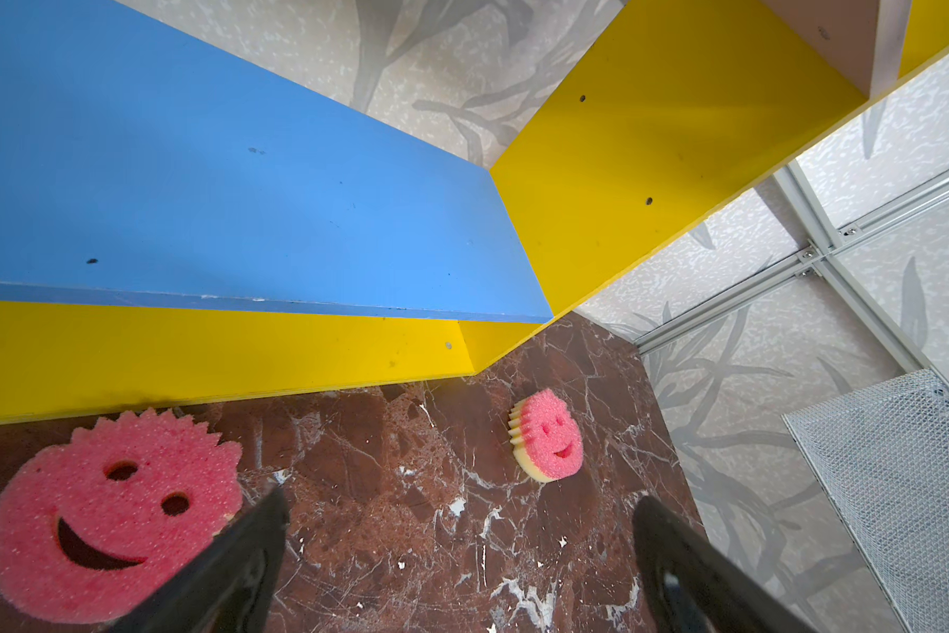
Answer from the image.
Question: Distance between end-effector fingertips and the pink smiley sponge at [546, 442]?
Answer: 0.369 meters.

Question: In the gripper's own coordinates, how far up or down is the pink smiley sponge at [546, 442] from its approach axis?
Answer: Down: 0.237 meters.

